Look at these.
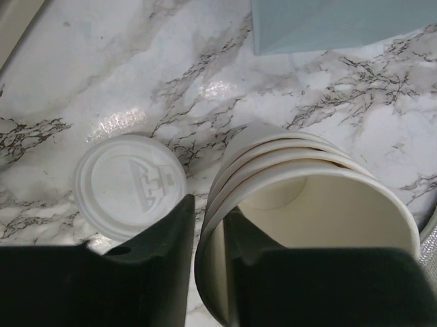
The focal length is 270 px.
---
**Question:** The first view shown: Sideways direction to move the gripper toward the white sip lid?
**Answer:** Left

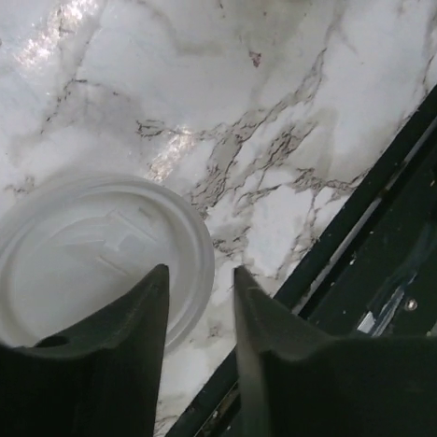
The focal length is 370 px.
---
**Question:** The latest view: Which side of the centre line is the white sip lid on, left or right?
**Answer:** Left

